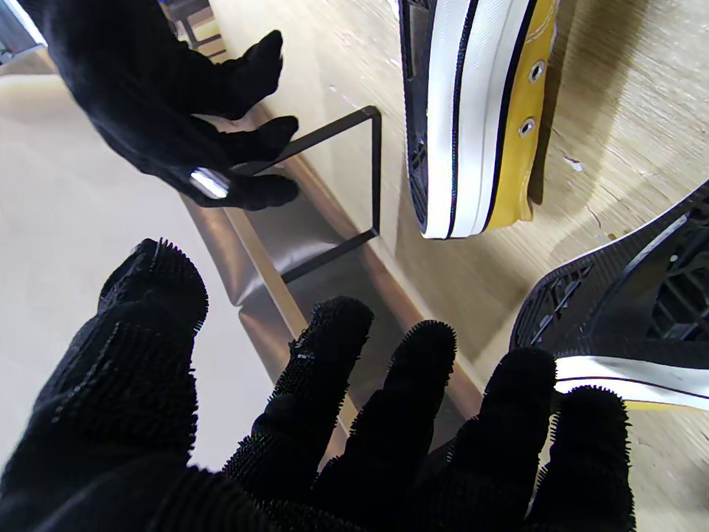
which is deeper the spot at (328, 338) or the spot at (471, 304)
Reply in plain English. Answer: It would be the spot at (471, 304).
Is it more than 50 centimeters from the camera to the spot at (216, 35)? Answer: Yes.
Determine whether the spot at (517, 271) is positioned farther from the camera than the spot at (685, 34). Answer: Yes.
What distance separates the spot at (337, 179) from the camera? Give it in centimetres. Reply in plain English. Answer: 58.5 centimeters, roughly.
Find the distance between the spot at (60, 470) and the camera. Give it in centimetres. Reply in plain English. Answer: It's 5.0 centimeters away.
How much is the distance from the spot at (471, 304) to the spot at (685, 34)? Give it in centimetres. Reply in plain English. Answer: Roughly 26.8 centimeters in a straight line.
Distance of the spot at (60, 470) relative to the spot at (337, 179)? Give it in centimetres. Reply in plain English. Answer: Estimated: 55.6 centimeters.
